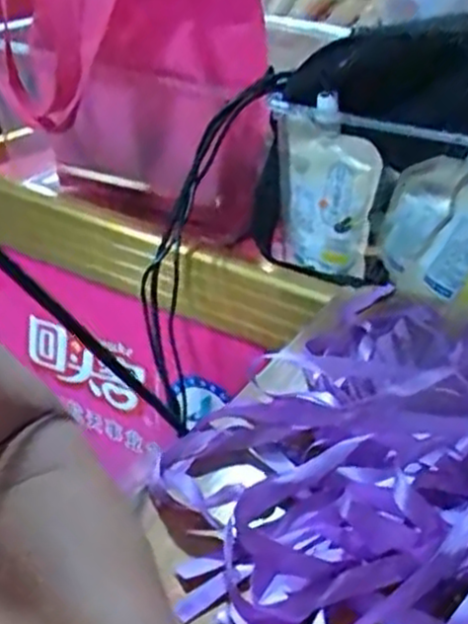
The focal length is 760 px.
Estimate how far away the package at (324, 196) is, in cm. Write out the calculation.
Edges: (330, 128), (330, 274)
Physical size: about 11.7 cm
Size in pixels = 274 - 128 = 146 px
Depth = focal length * physical size / size in pixels = 760 * 11.7 / 146 = 60.9 cm
